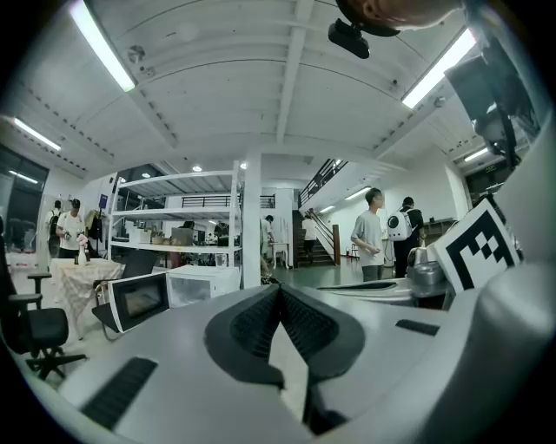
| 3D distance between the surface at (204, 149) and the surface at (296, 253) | 326 cm |
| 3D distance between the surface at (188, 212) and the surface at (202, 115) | 147 cm |
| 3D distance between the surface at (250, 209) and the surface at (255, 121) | 136 cm |
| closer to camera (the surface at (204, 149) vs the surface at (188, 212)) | the surface at (188, 212) |
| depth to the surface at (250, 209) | 173 cm |
